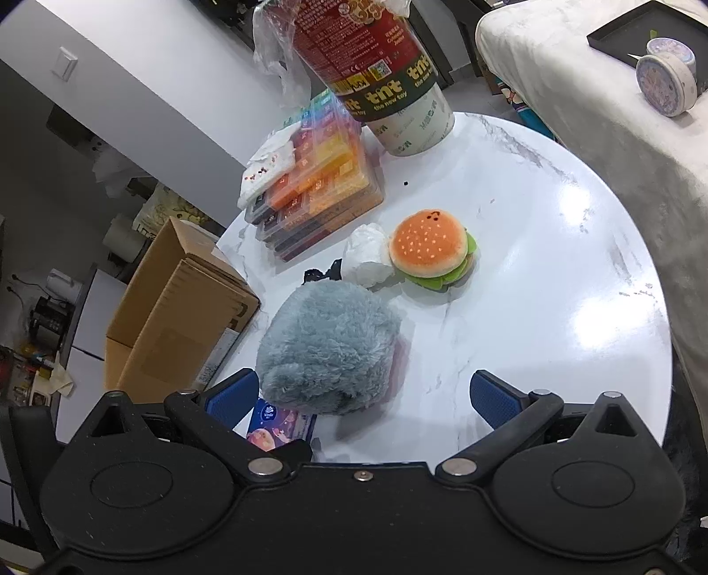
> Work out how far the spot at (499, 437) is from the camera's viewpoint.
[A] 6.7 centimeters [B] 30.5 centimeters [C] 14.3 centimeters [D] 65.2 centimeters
A
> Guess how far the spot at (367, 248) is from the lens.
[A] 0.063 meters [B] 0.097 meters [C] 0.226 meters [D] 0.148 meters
C
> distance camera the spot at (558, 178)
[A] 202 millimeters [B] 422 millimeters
A
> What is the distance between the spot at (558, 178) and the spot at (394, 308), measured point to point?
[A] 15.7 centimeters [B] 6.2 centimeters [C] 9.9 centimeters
A
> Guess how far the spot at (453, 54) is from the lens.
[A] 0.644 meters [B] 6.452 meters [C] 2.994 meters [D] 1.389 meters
D
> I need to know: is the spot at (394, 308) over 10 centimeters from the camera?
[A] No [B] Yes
B
